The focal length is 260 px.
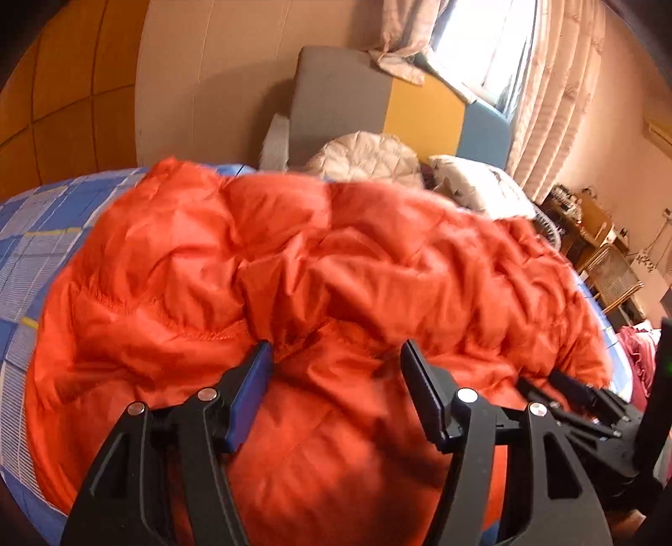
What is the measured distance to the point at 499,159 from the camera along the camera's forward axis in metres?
1.044

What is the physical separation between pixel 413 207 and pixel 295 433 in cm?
15.1

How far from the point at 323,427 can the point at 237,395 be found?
0.133ft

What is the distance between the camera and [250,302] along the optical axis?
118 mm

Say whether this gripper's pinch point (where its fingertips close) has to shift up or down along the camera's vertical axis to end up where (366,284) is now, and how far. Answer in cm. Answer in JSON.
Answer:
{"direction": "up", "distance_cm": 3.3}

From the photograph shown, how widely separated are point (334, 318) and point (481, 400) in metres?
0.077

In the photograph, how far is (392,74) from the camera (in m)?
0.771

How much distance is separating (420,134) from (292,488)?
45.85 inches

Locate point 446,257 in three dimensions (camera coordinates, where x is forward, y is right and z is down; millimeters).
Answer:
(145, 67, -14)

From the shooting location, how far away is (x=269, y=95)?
991mm

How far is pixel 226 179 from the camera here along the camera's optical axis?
0.184m

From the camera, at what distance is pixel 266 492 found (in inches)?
2.74

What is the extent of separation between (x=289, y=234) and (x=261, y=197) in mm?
41

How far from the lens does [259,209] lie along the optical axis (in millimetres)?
163

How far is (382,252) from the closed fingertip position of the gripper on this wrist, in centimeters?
5.8

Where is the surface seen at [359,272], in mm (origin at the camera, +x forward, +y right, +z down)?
(127, 12, -4)

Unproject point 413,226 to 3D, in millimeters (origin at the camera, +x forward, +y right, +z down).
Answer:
(151, 48, -33)

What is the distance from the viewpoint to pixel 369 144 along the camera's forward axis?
780 millimetres

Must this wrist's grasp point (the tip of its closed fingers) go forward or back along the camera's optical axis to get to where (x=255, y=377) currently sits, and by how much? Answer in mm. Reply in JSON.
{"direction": "back", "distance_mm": 42}

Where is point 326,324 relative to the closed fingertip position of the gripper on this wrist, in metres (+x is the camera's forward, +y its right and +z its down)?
(-0.008, -0.004, -0.014)

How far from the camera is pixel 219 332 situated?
0.113 meters

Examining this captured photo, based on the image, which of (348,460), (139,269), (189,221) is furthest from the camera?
(189,221)

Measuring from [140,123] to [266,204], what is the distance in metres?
1.553

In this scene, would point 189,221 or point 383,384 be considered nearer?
point 383,384

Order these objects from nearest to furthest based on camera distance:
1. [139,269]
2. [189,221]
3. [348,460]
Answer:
[348,460] → [139,269] → [189,221]

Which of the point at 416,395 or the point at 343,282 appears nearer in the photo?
the point at 416,395
